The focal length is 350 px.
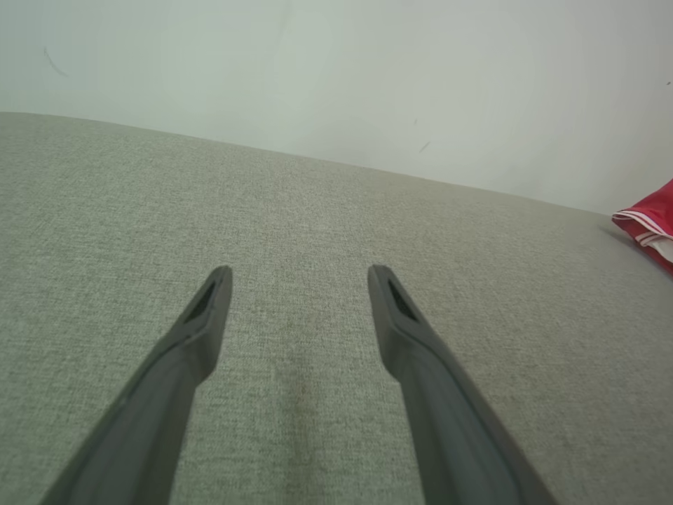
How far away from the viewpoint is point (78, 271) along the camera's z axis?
0.506ft

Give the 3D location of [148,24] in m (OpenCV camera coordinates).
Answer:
(-0.235, -0.288, 0.391)

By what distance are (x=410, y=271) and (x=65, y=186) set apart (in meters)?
0.232

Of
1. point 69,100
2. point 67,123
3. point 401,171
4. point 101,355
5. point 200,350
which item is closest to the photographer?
point 200,350

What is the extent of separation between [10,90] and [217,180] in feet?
1.341

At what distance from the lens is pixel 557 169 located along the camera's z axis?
64.0 cm

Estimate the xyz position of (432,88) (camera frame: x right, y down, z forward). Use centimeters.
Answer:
(14.0, -24.0, 51.4)

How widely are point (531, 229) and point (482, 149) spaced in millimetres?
293

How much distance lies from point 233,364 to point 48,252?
0.382 feet

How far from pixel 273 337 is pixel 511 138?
57.7 centimetres

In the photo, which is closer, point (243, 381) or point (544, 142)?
point (243, 381)

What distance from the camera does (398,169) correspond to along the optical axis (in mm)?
580

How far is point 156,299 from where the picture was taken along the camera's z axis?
0.156 metres

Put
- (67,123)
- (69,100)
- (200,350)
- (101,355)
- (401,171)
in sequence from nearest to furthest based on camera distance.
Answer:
(200,350) < (101,355) < (67,123) < (69,100) < (401,171)

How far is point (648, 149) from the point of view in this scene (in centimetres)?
64.9

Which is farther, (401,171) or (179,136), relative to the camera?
(401,171)

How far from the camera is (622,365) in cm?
21.7

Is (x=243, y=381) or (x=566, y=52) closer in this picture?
(x=243, y=381)

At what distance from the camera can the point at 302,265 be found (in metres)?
0.202

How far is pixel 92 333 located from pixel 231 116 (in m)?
0.416

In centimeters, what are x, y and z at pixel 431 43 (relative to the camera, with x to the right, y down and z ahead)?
(13.0, -28.8, 47.6)

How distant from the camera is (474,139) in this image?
1.887 feet

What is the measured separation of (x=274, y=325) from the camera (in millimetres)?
163
